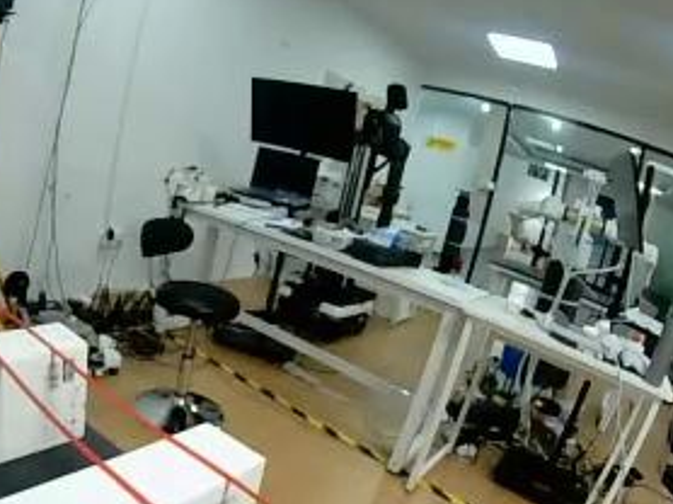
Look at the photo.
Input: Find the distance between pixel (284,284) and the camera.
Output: 335.3 cm.
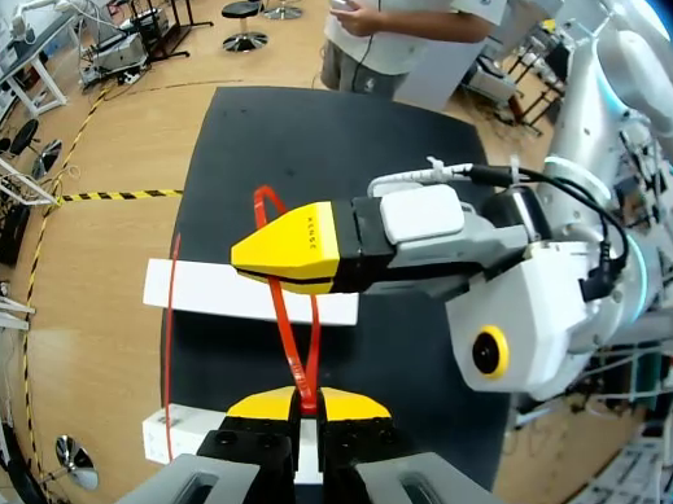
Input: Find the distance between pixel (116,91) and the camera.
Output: 136.7 cm.
